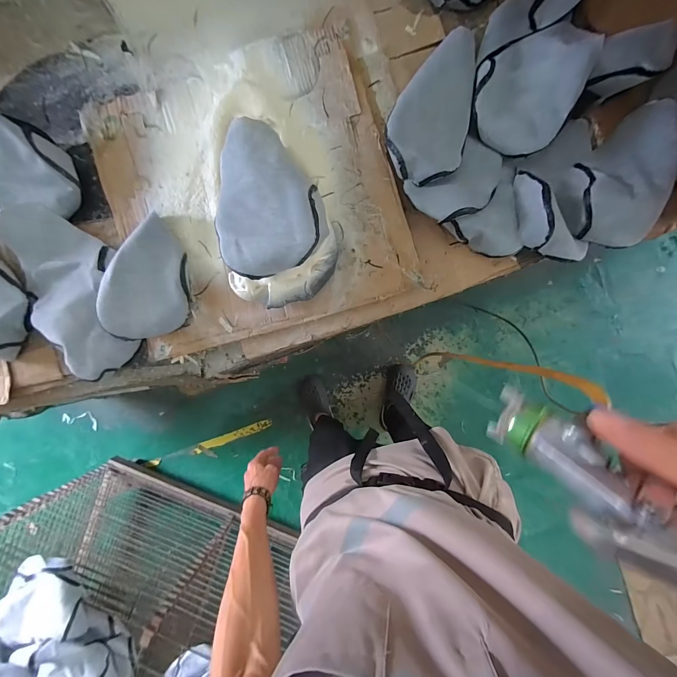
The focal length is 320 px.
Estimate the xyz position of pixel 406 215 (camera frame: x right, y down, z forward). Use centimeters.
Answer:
(13.7, -24.9, 64.4)

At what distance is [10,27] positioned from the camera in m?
0.687

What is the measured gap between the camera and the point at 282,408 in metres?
1.469

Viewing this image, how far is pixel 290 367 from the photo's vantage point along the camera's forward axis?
1.436m

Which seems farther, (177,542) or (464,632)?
(177,542)

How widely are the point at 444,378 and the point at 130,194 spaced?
4.130 feet

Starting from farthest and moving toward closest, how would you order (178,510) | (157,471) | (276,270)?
(157,471) > (178,510) > (276,270)

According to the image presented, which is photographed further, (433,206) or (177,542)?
(177,542)

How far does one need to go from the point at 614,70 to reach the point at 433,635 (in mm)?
951

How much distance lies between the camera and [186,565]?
3.542ft

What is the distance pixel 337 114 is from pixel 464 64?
27.1cm

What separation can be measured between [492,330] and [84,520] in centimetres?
182.5

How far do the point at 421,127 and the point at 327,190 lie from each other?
0.672ft

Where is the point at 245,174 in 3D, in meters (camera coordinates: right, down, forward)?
(-0.158, -0.279, 0.543)

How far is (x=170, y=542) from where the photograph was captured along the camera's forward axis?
3.899 feet

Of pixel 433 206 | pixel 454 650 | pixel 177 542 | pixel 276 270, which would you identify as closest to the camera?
pixel 454 650

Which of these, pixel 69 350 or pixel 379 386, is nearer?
pixel 69 350

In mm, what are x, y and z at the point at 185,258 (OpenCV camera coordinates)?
(-317, -166, 662)

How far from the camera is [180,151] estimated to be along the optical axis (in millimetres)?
669

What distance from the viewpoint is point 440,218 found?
579 mm

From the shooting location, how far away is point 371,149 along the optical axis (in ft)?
2.102

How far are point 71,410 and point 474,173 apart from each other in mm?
1921

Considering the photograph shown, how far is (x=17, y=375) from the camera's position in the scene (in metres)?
0.728
